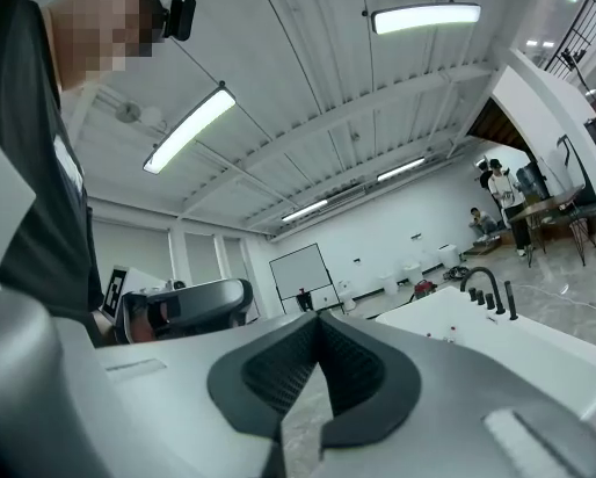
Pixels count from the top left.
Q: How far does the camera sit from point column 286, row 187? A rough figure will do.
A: ~353 cm
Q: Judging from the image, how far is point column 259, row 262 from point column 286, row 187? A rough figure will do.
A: ~223 cm
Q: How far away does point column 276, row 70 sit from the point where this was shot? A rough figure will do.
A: ~124 cm
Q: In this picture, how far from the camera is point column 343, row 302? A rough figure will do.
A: ~419 cm
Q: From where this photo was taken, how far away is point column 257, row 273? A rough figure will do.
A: ~449 cm
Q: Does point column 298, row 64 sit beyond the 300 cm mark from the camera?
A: no
